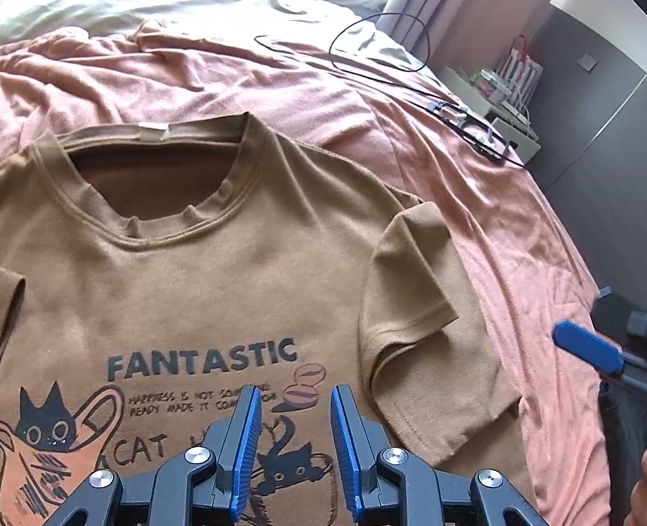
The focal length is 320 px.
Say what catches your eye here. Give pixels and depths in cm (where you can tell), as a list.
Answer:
- brown T-shirt [196, 282]: 19.3 cm
- white shelf [518, 139]: 113.2 cm
- rumpled pink sheet [474, 167]: 39.5 cm
- pale duvet [123, 5]

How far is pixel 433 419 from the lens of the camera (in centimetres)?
19.3

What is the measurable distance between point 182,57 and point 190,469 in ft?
1.342

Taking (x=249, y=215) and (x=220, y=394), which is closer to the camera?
(x=220, y=394)

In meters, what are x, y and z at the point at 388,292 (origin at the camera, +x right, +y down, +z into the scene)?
(0.049, 0.021, 0.237)

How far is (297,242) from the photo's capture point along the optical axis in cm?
24.3

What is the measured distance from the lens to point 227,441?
0.237ft

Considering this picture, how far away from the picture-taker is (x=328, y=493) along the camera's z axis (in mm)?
144

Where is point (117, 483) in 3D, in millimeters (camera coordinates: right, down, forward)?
(-49, 51, 52)

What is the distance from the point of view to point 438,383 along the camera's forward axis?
21.1 cm

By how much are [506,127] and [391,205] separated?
3.778 ft

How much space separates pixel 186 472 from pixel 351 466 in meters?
0.043

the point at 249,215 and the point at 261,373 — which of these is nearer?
the point at 261,373

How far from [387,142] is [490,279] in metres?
0.186

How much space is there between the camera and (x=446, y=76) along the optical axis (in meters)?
1.183

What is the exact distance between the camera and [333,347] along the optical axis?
0.663ft

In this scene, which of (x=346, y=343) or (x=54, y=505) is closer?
(x=54, y=505)

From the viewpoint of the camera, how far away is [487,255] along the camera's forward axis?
332mm
